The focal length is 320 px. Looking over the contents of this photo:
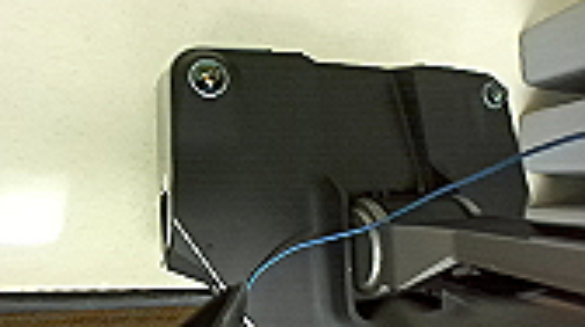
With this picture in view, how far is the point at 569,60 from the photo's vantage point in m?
0.902

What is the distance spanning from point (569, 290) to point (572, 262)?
0.026 m

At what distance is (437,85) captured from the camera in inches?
22.75

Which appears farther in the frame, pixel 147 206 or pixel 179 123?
pixel 147 206

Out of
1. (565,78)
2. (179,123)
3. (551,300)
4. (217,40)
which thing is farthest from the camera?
(565,78)

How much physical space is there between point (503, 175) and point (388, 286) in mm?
370

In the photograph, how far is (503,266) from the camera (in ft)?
0.893

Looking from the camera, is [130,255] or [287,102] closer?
[287,102]

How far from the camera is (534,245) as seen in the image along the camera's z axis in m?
0.249

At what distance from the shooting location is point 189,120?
0.433m

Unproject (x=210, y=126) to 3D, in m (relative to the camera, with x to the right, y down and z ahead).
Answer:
(-0.113, -0.051, 0.439)

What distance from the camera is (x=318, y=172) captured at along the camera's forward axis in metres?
0.461

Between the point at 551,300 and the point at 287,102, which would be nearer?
the point at 551,300

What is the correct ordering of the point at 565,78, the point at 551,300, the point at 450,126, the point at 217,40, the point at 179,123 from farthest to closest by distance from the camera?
the point at 565,78 → the point at 217,40 → the point at 450,126 → the point at 179,123 → the point at 551,300

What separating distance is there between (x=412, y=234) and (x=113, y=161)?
597mm

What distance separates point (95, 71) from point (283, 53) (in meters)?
0.434

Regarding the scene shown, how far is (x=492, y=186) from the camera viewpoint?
1.891 feet

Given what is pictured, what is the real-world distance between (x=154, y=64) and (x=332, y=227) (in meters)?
0.540

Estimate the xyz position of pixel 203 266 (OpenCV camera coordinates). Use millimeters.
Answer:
(-113, 130, 402)

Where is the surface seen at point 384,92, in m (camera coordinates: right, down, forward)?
(0.173, -0.134, 0.590)

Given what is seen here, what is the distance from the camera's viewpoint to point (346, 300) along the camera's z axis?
0.401 meters

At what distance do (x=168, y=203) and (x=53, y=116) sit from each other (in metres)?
0.416

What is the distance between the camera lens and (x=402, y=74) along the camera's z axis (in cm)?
58.8
